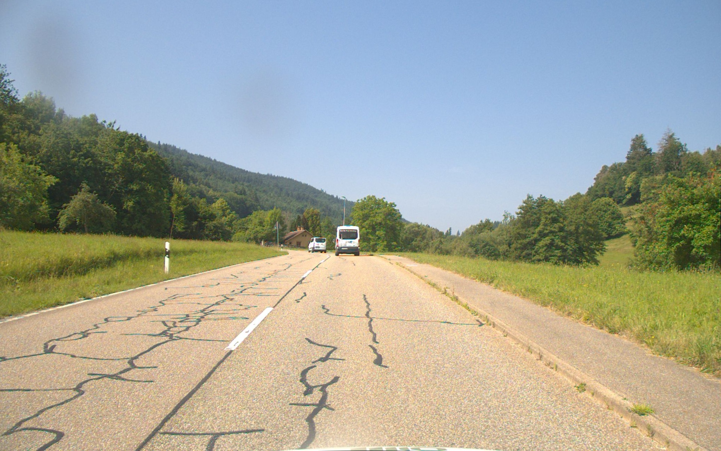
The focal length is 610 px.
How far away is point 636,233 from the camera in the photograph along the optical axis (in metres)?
38.2

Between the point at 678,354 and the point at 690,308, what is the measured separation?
2125 mm

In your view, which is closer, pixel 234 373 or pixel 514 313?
pixel 234 373

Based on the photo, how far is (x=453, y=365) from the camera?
6.81 metres

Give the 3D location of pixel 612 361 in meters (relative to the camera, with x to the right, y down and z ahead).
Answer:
(2.72, 1.47, 6.70)

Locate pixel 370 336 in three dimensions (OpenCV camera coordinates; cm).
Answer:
(6, 154, 849)

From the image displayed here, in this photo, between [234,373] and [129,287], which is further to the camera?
[129,287]

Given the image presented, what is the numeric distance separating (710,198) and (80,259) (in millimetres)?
26985

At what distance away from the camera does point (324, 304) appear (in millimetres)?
12048

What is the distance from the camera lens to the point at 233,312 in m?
10.7

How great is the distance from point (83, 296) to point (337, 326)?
244 inches

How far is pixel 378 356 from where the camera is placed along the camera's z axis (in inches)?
286

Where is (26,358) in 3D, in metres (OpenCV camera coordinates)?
(-3.82, 1.46, 6.81)

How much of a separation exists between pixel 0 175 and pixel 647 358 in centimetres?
4795

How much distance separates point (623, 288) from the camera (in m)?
11.8

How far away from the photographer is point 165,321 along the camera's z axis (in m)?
9.73

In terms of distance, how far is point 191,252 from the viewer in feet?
95.6

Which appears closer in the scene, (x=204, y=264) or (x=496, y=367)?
(x=496, y=367)

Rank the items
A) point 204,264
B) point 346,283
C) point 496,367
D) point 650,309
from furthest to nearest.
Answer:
point 204,264, point 346,283, point 650,309, point 496,367

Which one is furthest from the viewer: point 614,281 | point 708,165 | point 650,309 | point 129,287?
point 708,165

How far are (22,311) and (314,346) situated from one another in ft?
19.0

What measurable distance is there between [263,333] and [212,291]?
6204mm

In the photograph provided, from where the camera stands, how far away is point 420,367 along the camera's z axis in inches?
268
